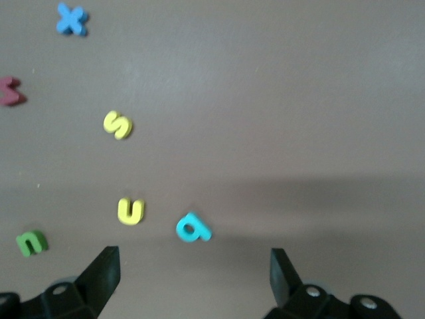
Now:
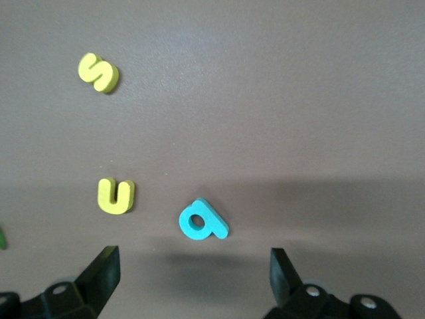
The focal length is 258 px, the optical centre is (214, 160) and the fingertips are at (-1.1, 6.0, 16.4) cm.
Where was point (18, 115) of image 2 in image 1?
[58, 155]
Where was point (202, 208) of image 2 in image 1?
[193, 219]
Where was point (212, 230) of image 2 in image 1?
[199, 235]
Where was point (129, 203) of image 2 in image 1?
[141, 216]
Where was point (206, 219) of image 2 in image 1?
[195, 227]
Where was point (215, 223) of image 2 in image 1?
[201, 230]
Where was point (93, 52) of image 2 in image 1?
[115, 109]
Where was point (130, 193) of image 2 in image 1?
[141, 208]
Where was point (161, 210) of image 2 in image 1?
[163, 221]
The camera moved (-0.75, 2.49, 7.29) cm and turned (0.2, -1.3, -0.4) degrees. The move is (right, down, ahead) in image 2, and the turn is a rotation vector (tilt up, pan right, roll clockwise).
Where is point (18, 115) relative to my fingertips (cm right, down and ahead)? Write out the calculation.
Match in image 1: (58, 155)
Lens distortion: small
Corrected for the turn = (58, 155) rotated by (-0.2, 1.3, 0.4) degrees = (66, 155)
Disparity in x = 66 - 18 = 48 px
Pixels from centre = 66 - 214 = -148 px
Depth = (focal length * move right - pixels from centre * move ahead) / disparity = (258 * (-0.75) - (-148) * 7.29) / 48 = (-193.5 - (-1078.92)) / 48 = 885.42 / 48 = 18.4 cm
Right of the camera ~ -14.1 cm
Down from the camera ~ -3.3 cm
From the fingertips = (right, down, depth) - fingertips = (-14.1, -3.3, 18.4) - (-1.1, 6.0, 16.4) = (-13.0, -9.3, 2.0) cm
Between the fingers? no
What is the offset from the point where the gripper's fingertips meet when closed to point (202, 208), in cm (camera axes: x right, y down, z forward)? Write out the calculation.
Match in image 1: (193, 219)
Lens distortion: small
Corrected for the turn = (193, 219) rotated by (-0.2, 1.3, 0.4) degrees = (198, 220)
Disparity in y = 220 - 208 = 12 px
Pixels from centre = 220 - 160 = 60 px
Depth = (focal length * move down - pixels from centre * move ahead) / disparity = (258 * 2.49 - 60 * 7.29) / 12 = (642.42 - 437.4) / 12 = 205.02 / 12 = 17.1 cm
Right of the camera = (x - centre x) * depth / focal length = (202 - 214) * 17.1 / 258 = -0.8 cm
Down from the camera = (y - centre y) * depth / focal length = (208 - 160) * 17.1 / 258 = 3.2 cm
From the fingertips = (right, down, depth) - fingertips = (-0.8, 3.2, 17.1) - (-1.1, 6.0, 16.4) = (0.3, -2.8, 0.7) cm
Between the fingers? no
